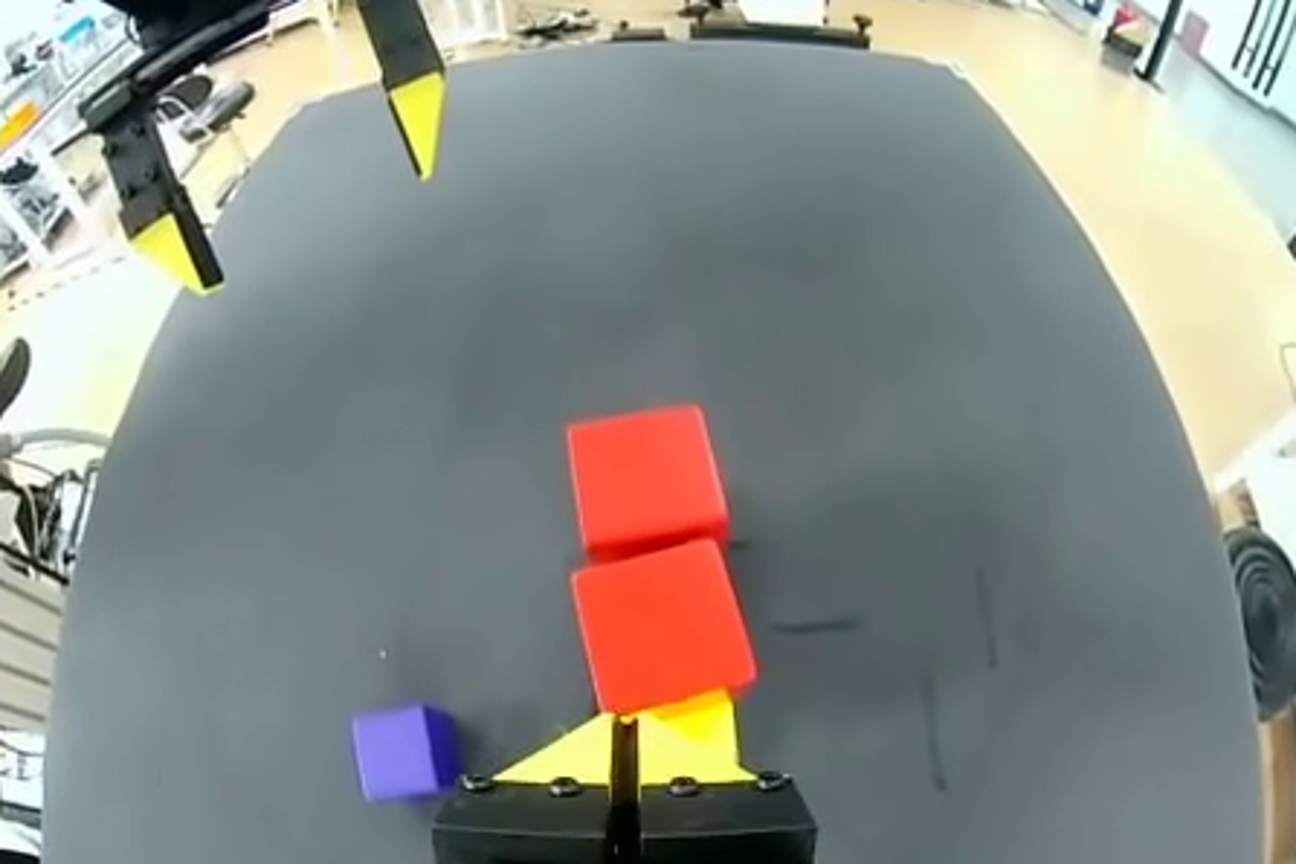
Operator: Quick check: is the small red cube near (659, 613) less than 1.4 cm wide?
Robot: No.
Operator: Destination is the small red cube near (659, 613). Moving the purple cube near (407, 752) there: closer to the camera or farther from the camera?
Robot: Closer.
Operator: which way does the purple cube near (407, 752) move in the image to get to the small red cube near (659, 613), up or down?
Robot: Up.
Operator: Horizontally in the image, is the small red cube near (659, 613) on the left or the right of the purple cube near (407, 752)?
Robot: Right.
